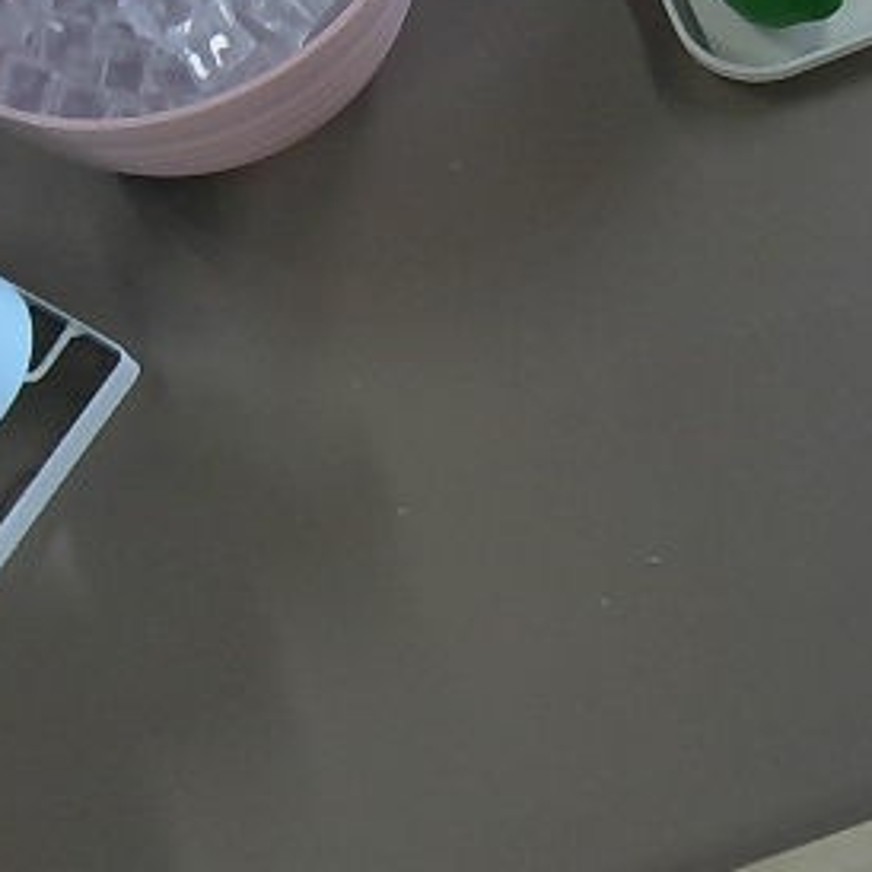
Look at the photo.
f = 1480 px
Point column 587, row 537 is 0.000 metres above the table.
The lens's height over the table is 0.489 metres.
